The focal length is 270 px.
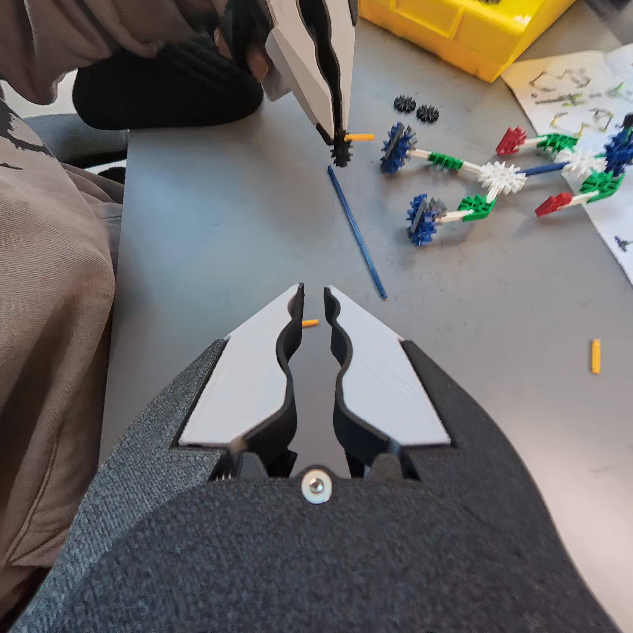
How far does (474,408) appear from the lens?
0.236 feet

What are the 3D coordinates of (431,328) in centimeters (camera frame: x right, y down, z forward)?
(8.7, 0.9, 20.0)

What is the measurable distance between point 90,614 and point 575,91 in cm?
49.8

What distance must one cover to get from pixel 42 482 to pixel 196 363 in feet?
0.526

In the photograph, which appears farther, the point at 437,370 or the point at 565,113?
the point at 565,113

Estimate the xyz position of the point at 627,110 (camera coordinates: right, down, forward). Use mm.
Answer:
(331, -220, 283)

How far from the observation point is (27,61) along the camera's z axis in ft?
0.755

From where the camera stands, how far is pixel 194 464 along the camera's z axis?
59 mm

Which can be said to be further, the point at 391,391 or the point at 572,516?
the point at 572,516

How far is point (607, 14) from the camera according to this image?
1.136ft

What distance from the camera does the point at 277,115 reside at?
0.891 ft

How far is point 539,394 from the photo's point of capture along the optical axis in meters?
0.186

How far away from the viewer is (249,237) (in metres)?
0.223

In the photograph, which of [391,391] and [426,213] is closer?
[391,391]

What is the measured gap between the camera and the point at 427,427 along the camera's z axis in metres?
0.067

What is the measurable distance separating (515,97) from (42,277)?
1.484 feet

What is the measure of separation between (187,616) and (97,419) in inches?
7.79
